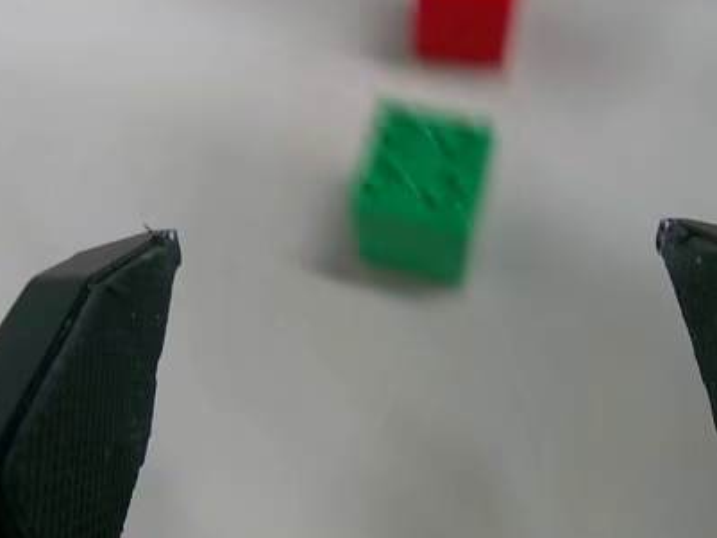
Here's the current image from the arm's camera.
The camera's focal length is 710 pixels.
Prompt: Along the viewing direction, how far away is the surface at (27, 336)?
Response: 6.8 cm.

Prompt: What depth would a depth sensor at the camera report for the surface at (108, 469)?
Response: 7.5 cm.

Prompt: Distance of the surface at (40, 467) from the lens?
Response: 6.3 cm.

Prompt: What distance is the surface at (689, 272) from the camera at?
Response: 9.5 cm.

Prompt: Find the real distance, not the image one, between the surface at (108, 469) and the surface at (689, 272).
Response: 7.7 cm.

